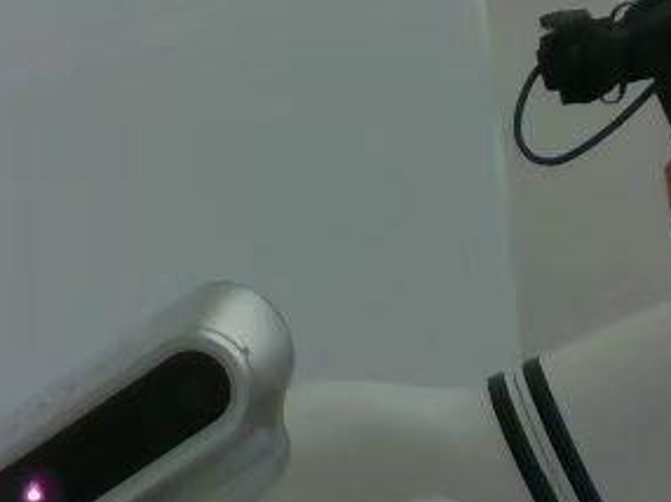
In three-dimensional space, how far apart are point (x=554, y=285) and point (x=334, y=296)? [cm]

102.0

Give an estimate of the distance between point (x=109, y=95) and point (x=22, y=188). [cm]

8.1

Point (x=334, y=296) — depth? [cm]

84.5

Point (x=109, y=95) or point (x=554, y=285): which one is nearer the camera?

point (x=109, y=95)

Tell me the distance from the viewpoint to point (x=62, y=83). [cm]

90.5

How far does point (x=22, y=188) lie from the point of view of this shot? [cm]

89.1

